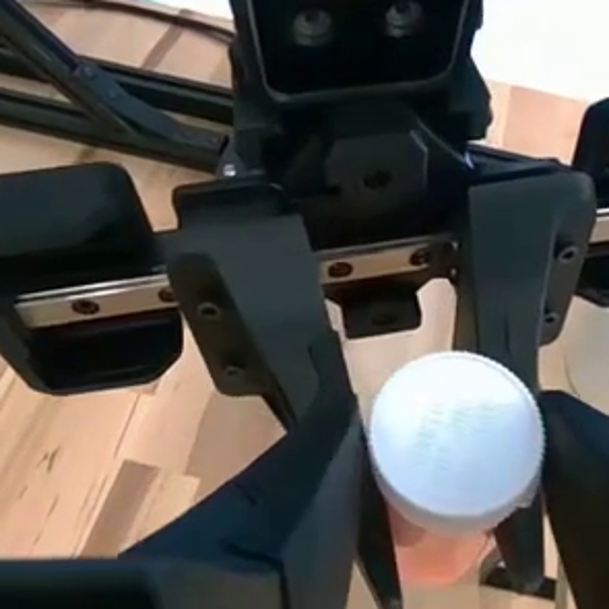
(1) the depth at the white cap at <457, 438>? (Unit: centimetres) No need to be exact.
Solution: 10 centimetres.
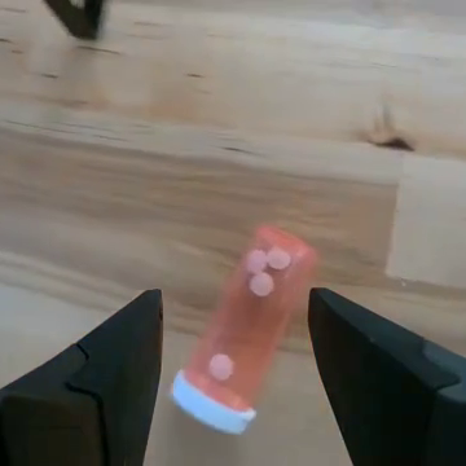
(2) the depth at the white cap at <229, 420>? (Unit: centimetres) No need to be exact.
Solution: 14 centimetres.
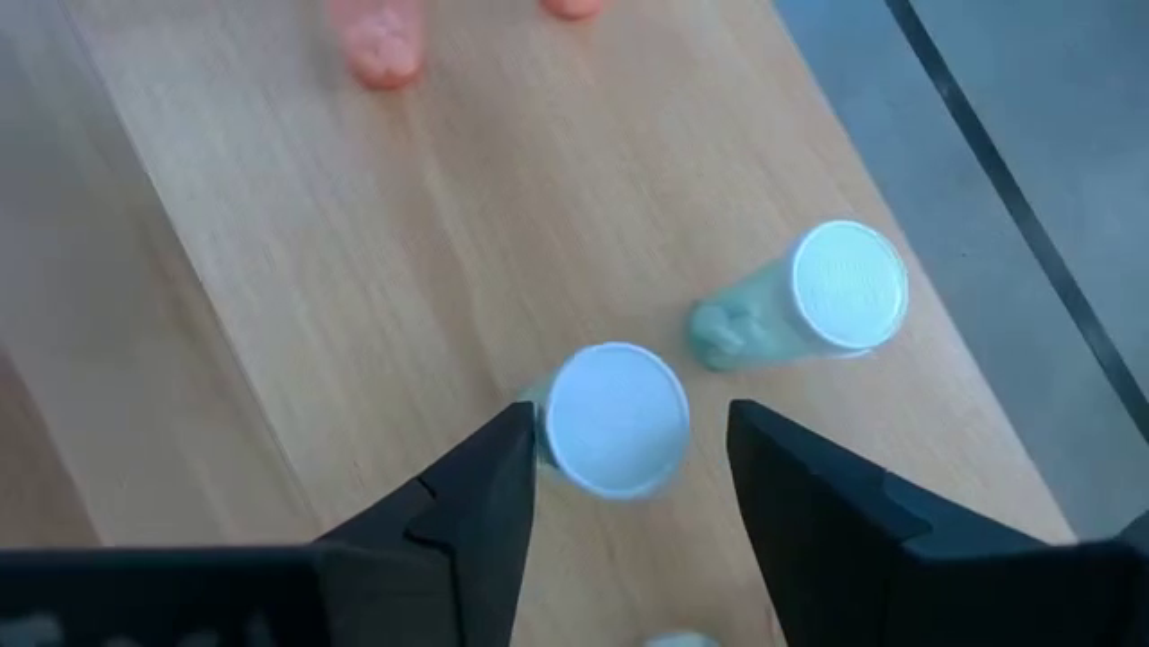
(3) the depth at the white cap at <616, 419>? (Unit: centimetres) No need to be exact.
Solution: 10 centimetres.
